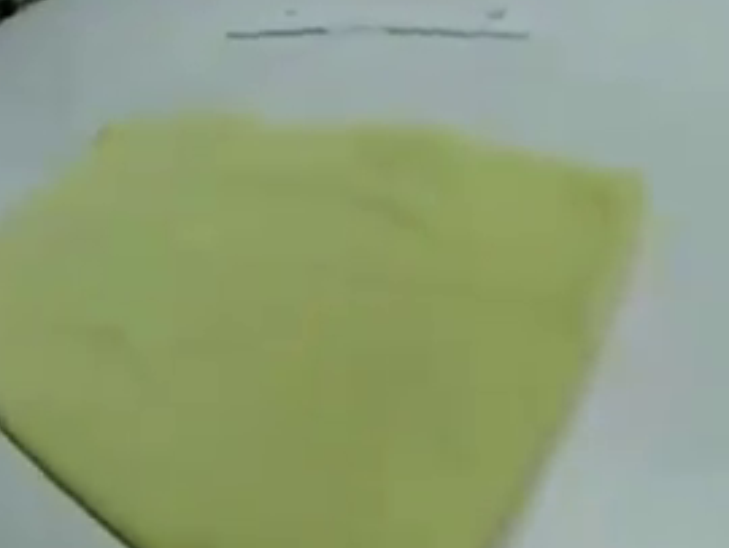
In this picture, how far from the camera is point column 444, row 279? ~209 millimeters
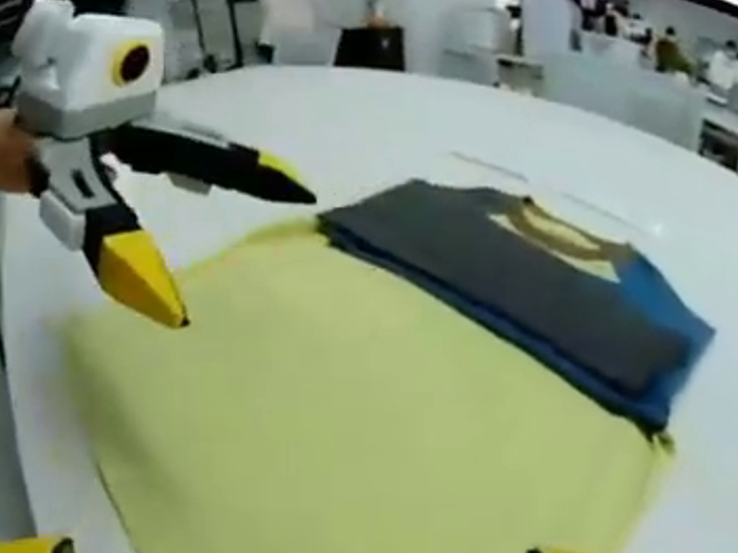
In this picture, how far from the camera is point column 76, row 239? ~175 millimeters
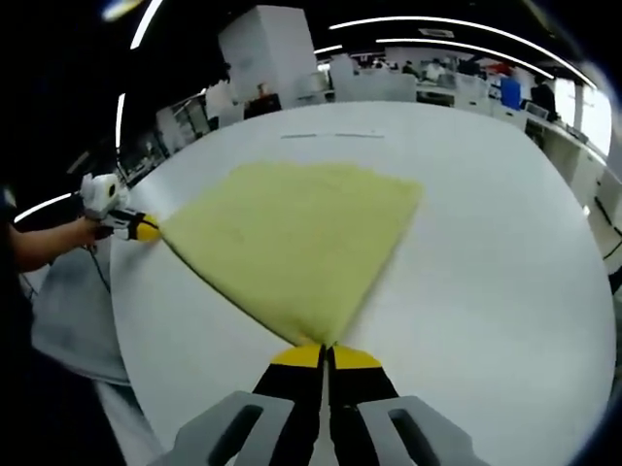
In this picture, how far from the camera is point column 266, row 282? ~164 millimeters
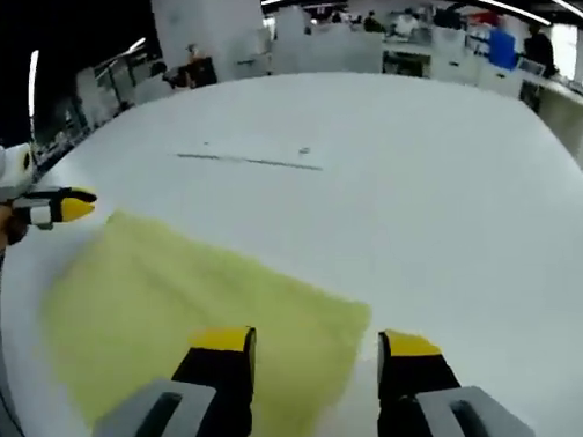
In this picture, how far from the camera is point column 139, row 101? ~1342 millimeters
